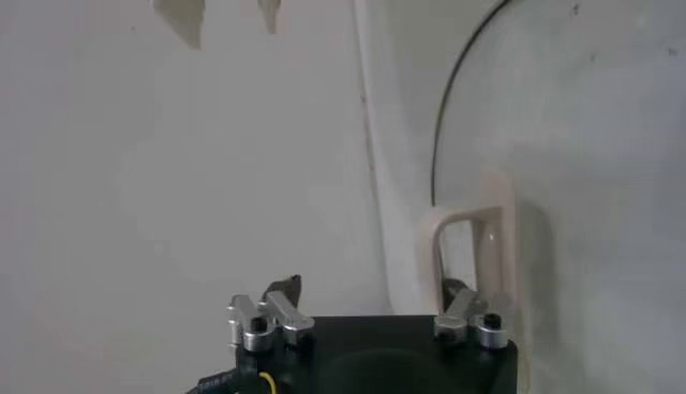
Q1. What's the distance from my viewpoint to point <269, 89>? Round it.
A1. roughly 53 cm

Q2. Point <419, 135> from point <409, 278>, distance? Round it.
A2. roughly 20 cm

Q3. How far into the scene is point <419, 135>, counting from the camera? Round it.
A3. roughly 35 cm

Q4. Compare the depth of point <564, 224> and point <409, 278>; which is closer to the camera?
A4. point <564, 224>

